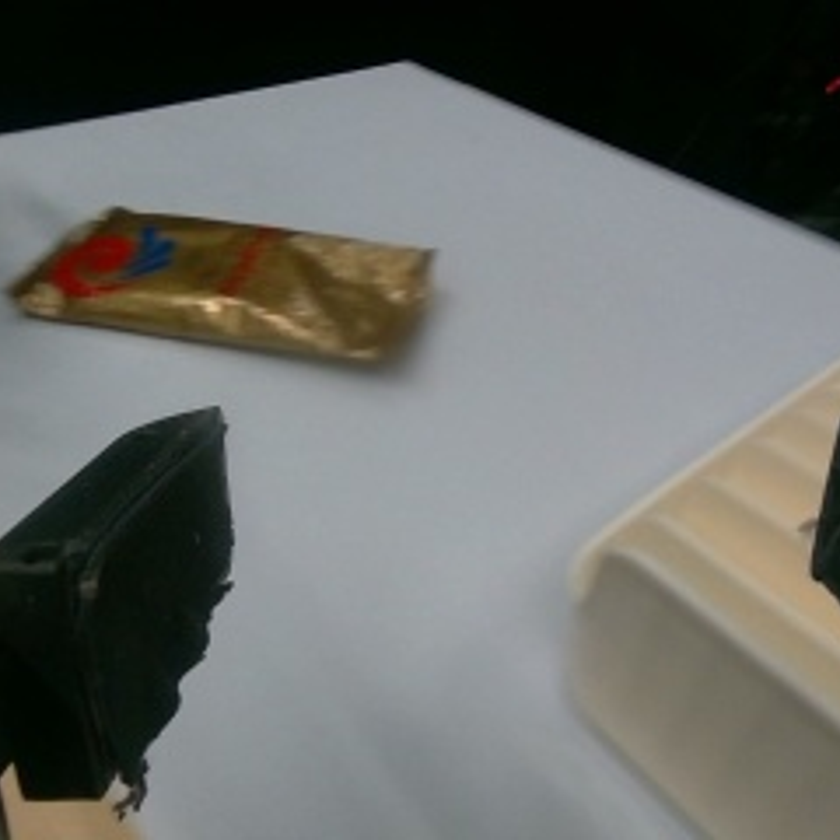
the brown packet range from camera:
0.378 meters.
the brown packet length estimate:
0.195 meters.
